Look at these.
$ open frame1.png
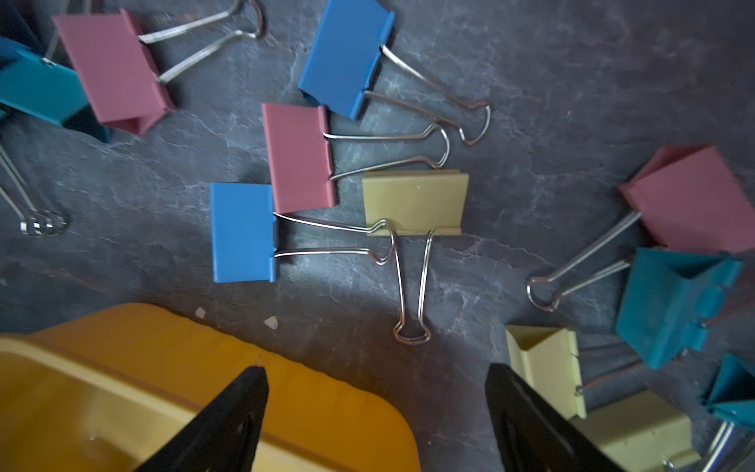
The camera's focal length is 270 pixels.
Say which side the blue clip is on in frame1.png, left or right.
left
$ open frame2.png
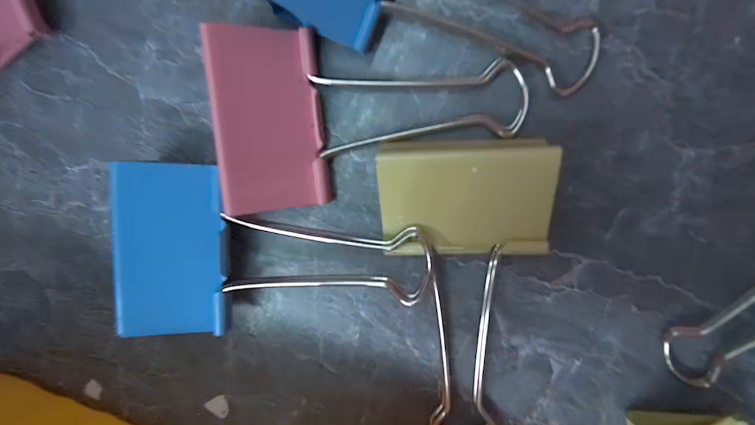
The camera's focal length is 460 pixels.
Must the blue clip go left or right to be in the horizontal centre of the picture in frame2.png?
right
